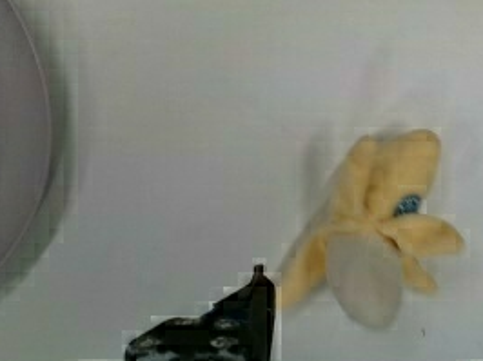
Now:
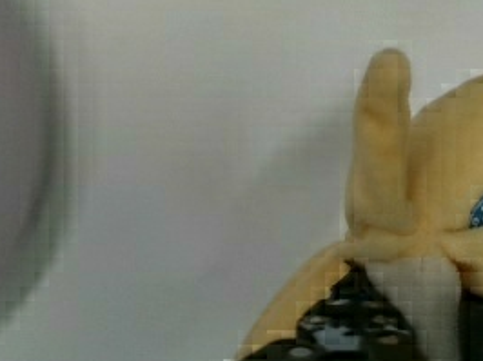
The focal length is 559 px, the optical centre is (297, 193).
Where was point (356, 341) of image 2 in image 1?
on the gripper
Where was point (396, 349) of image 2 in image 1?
on the gripper
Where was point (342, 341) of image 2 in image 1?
on the gripper
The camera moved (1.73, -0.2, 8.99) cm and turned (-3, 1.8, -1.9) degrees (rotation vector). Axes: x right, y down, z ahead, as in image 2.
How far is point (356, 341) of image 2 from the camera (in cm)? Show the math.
Same point in image 1: it moves with the camera, so can't triangulate
Depth by eye ~ 11.2 cm
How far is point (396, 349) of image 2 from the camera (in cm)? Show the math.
Same point in image 1: it moves with the camera, so can't triangulate
Depth by eye ~ 10.9 cm
